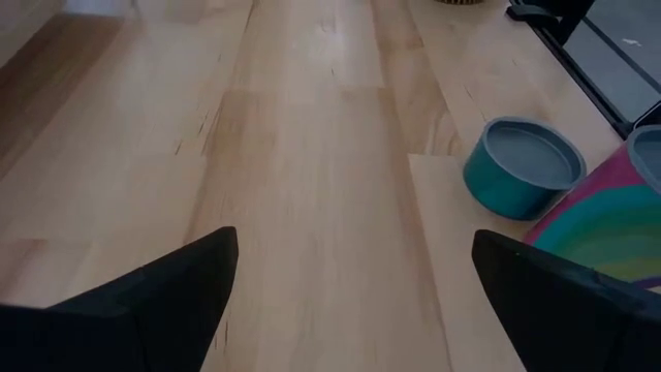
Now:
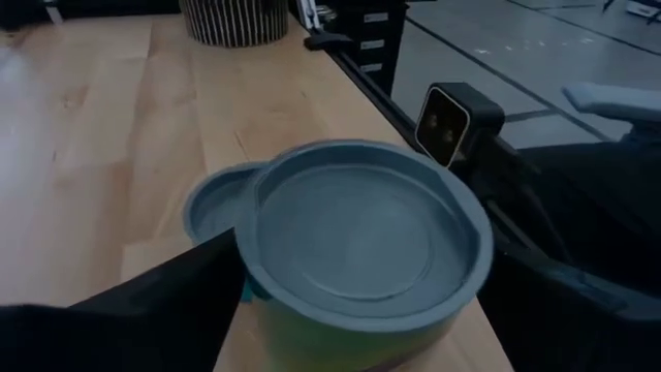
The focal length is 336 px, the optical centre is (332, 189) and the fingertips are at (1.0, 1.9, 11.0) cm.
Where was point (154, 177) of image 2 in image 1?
[410, 106]
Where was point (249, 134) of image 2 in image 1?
[476, 89]
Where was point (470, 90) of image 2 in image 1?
out of view
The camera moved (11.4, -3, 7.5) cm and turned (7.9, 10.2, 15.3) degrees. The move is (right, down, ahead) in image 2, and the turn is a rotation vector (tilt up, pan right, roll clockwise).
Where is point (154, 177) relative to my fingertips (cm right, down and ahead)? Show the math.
In image 1: (410, 106)
Lens distortion: small
With the camera's turn undone = (410, 106) rotated by (-7.9, -10.2, -15.3) degrees = (331, 146)
Shift in x = 331 - 154 = 177 px
Pixels from centre = 331 - 332 = -1 px
Depth = (focal length * move right - pixels from centre * move ahead) / shift = (336 * 11.4 - (-1) * 7.5) / 177 = (3830.4 - (-7.5)) / 177 = 3837.9 / 177 = 21.7 cm
Right of the camera = (x - centre x) * depth / focal length = (154 - 332) * 21.7 / 336 = -11.5 cm
Down from the camera = (y - centre y) * depth / focal length = (177 - 189) * 21.7 / 336 = -0.8 cm
Offset = (right, down, depth) - fingertips = (-11.5, -0.8, 21.7) - (1.0, 1.9, 11.0) = (-12.5, -2.7, 10.7) cm
Between the fingers? no
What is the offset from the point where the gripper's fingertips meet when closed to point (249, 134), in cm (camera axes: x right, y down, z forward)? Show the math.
In image 1: (476, 89)
Lens distortion: small
With the camera's turn undone = (476, 89) rotated by (-7.9, -10.2, -15.3) degrees = (384, 117)
Shift in x = 384 - 249 = 135 px
Pixels from centre = 384 - 332 = 52 px
Depth = (focal length * move right - pixels from centre * move ahead) / shift = (336 * 11.4 - 52 * 7.5) / 135 = (3830.4 - 390) / 135 = 3440.4 / 135 = 25.5 cm
Right of the camera = (x - centre x) * depth / focal length = (249 - 332) * 25.5 / 336 = -6.3 cm
Down from the camera = (y - centre y) * depth / focal length = (134 - 189) * 25.5 / 336 = -4.2 cm
Offset = (right, down, depth) - fingertips = (-6.3, -4.2, 25.5) - (1.0, 1.9, 11.0) = (-7.3, -6.1, 14.5) cm
Between the fingers? no
